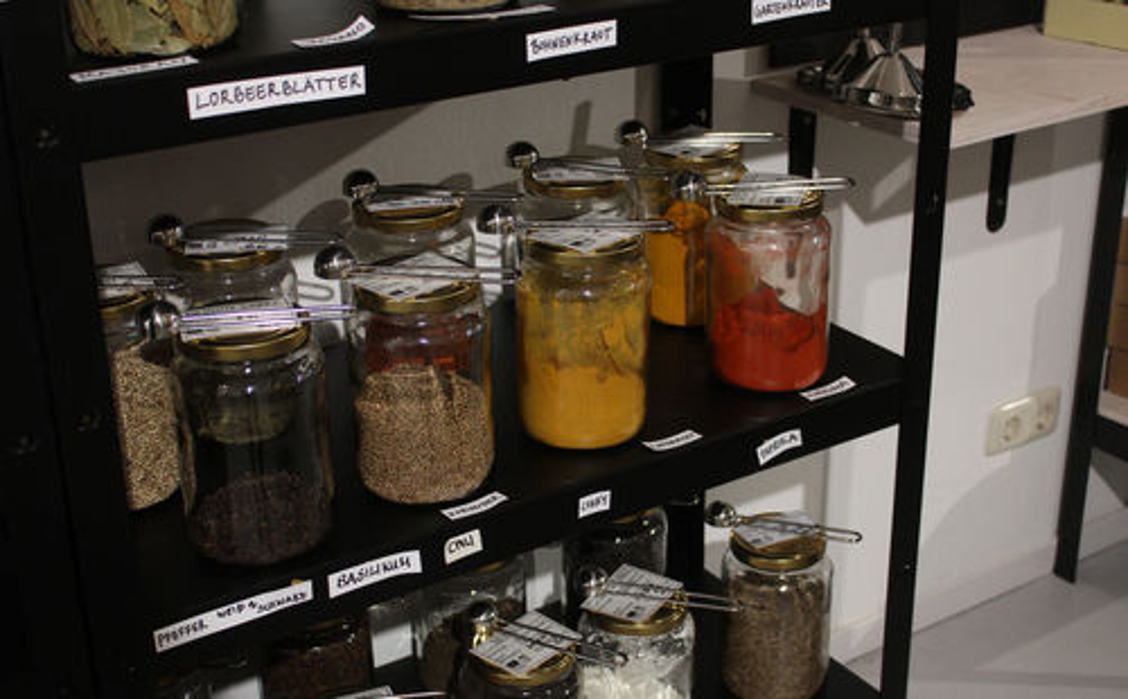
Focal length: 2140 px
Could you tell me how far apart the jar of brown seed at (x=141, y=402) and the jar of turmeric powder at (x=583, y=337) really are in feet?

Close to 1.0ft.

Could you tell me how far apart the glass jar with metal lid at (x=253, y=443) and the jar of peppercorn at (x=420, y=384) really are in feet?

Close to 0.4ft.

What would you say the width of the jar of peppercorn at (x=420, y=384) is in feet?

Looks like 0.3ft.

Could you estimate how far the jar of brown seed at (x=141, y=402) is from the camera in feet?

The jar of brown seed at (x=141, y=402) sits about 4.8ft away.

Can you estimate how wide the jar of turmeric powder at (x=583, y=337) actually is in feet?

0.3ft or so.

